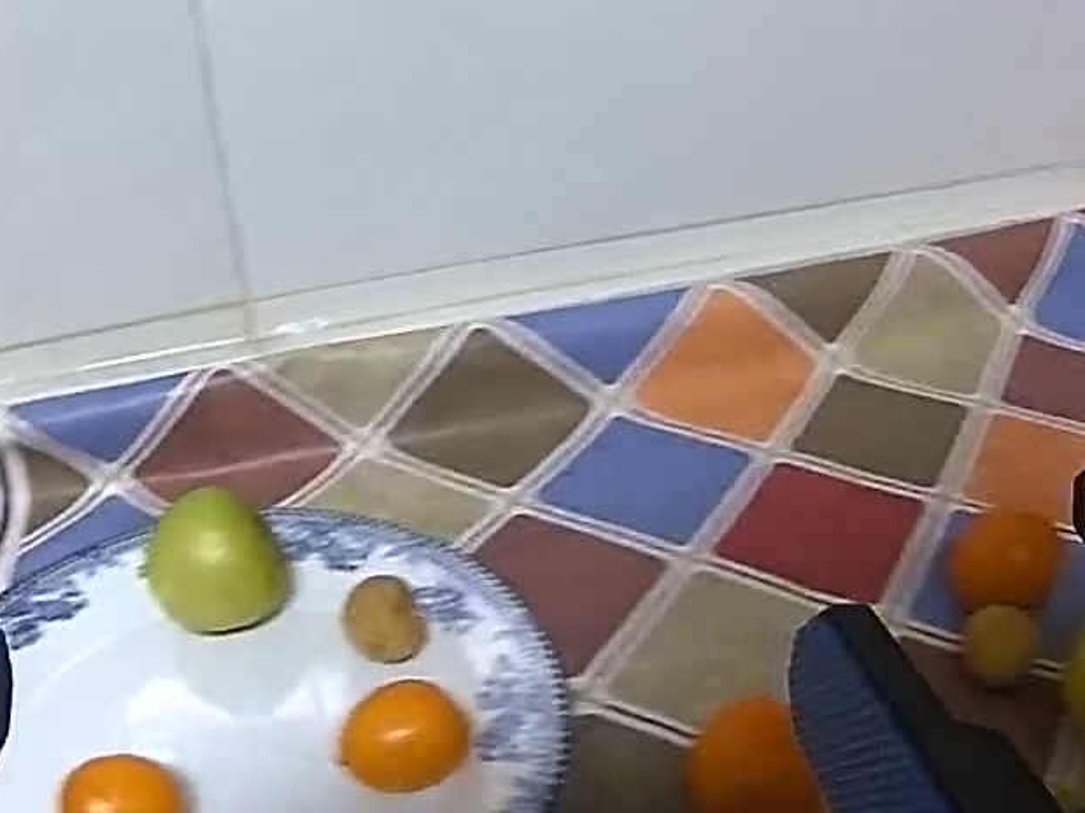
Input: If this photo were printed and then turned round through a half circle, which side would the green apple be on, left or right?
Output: right
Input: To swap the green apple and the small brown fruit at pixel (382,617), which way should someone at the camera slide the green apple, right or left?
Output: right
